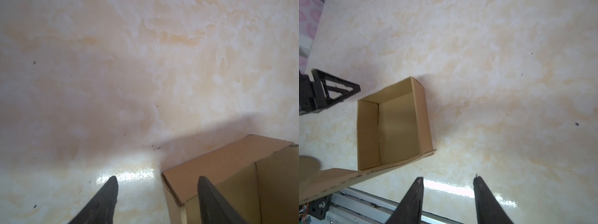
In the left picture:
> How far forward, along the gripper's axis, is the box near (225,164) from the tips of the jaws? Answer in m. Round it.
Along the gripper's pointing direction, the box near (225,164) lies ahead of the fingertips by 0.04 m.
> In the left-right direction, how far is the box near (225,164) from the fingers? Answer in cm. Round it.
To line the gripper up with the box near (225,164), it needs to move 7 cm right.
